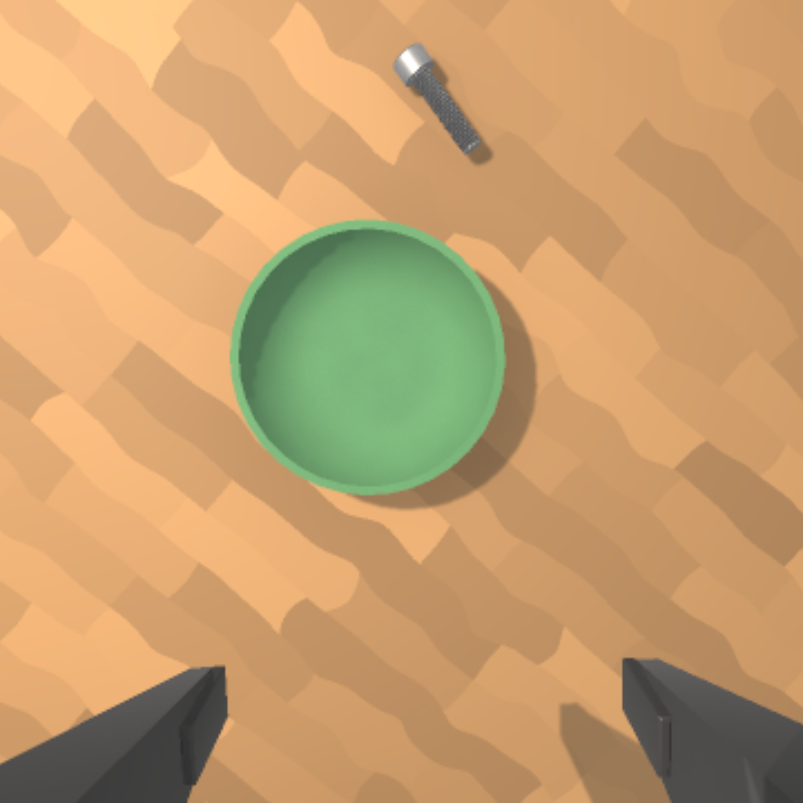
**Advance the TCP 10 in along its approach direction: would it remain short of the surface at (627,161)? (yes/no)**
no

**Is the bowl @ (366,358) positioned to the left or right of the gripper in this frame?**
left

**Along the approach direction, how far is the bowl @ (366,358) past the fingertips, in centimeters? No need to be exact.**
13 cm

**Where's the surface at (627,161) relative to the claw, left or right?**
right

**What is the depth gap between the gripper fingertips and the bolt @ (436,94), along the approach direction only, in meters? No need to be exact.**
0.13 m

